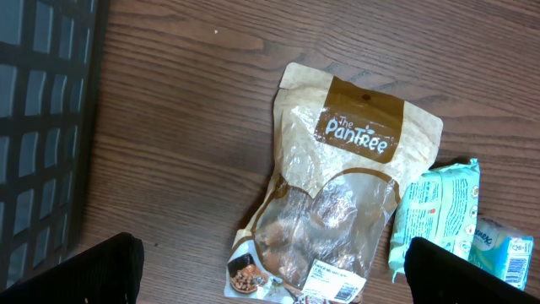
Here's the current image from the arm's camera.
1. Reading the photo as a north-up map, which of the tan-and-brown snack pouch or the teal packet at <437, 207> would you reach first when walking in from its northern edge?
The tan-and-brown snack pouch.
2. Would at least one of these be false in the camera view: 'the tan-and-brown snack pouch is left of the gripper', 'the gripper is right of the tan-and-brown snack pouch'?
Yes.
